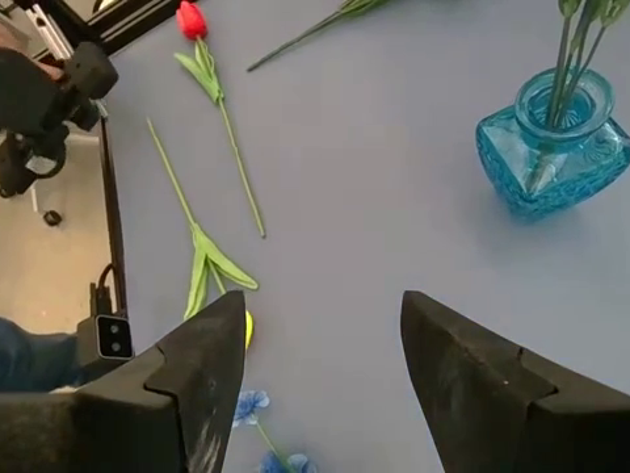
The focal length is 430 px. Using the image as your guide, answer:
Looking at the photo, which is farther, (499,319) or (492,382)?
(499,319)

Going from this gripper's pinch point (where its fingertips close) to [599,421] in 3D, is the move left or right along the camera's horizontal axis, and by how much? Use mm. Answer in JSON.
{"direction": "right", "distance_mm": 29}

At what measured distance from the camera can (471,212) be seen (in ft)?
1.183

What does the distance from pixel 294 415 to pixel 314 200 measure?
7.68 inches

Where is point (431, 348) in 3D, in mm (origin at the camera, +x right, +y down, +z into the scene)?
(23, 23, 87)

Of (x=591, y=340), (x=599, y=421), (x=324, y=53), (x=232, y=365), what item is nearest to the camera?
(x=599, y=421)

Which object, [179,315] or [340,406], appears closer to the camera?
[340,406]

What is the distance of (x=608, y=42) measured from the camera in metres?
0.372

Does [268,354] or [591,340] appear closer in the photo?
[591,340]

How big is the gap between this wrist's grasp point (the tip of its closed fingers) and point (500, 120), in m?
0.227

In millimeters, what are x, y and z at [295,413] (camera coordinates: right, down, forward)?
(-16, 147, 348)

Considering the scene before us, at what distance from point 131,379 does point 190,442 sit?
13 mm

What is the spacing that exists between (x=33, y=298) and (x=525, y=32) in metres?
1.880

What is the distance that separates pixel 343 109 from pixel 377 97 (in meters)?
0.036

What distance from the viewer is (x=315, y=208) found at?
40.8 centimetres

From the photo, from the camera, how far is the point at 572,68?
0.243 meters

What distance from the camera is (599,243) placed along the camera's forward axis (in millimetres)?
323

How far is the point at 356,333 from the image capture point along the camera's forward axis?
1.168 feet

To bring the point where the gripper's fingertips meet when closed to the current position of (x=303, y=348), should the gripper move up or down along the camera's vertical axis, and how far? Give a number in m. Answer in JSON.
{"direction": "down", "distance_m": 0.078}

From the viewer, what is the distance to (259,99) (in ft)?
1.555

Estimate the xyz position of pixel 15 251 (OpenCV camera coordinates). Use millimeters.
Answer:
(-1326, 67, 1755)

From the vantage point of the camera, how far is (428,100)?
40.8cm

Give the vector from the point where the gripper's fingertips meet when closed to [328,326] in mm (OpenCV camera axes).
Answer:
(9, 58, 255)

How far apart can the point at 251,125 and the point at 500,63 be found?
0.828 ft

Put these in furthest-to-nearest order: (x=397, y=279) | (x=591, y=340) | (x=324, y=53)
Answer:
(x=324, y=53) > (x=397, y=279) > (x=591, y=340)

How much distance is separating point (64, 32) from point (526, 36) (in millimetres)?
548

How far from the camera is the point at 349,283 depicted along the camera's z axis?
0.372 meters
